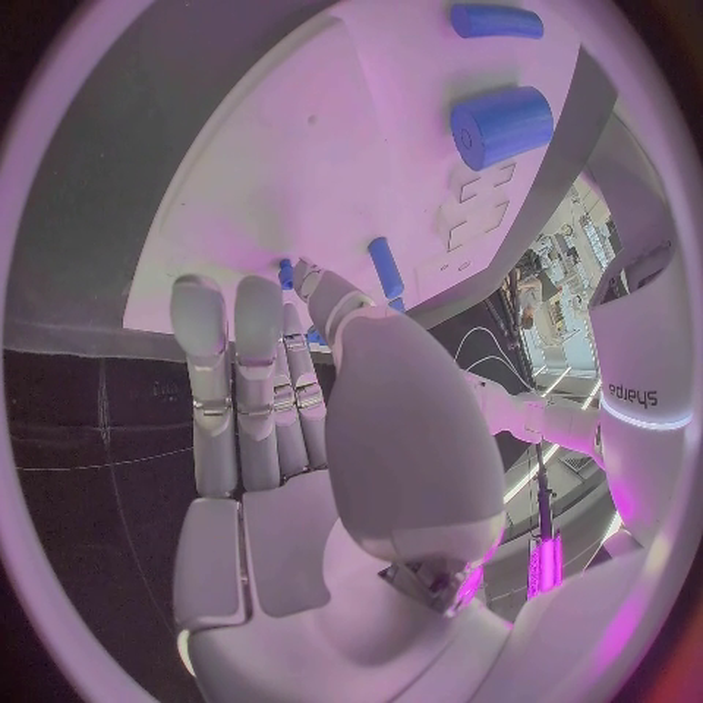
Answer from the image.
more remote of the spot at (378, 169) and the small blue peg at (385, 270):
the small blue peg at (385, 270)
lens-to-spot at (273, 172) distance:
8.3 cm
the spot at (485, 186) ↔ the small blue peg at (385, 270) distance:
10.6 cm
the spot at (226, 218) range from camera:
9.3 cm
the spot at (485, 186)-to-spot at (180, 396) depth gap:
44.7 cm
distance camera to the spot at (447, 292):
39.0 cm
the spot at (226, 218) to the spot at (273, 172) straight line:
3.6 cm
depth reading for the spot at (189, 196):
7.0 cm
